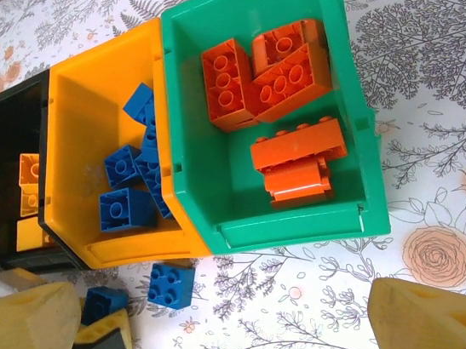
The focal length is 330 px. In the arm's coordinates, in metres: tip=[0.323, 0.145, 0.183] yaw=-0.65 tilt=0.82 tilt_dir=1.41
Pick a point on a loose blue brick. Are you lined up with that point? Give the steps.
Loose blue brick: at (170, 284)
Spot straight below the gripper: (328, 270)
Offset right in the picture ≈ -0.120 m
Offset up in the picture ≈ -0.009 m
Picture right, in the arm's axes = (cos(yaw), sin(yaw)) = (cos(-0.65), sin(-0.65)) = (0.796, -0.605)
Picture up, in the arm's axes = (-sin(yaw), cos(yaw)) = (0.605, 0.796)
Move = offset right * picture right + offset up * picture up = -0.120 * (0.796, -0.605) + (-0.009) * (0.605, 0.796) = (-0.101, 0.065) m
New position = tip + move = (0.323, 0.145) + (-0.101, 0.065) = (0.222, 0.210) m
Distance to move = sqrt((-0.101)^2 + 0.065^2) = 0.120 m
Lined up (within 0.02 m)? 0.120 >= 0.02, so no
